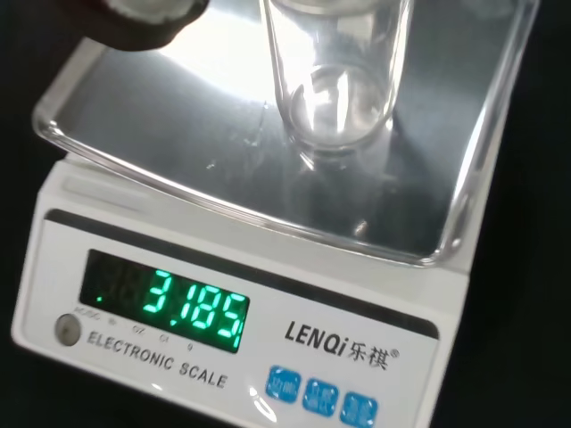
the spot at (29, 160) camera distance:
28.0 cm.
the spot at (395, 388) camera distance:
21.4 cm.
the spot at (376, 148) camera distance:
23.7 cm.
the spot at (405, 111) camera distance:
24.0 cm.
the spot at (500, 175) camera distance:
25.9 cm.
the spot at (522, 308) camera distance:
24.1 cm.
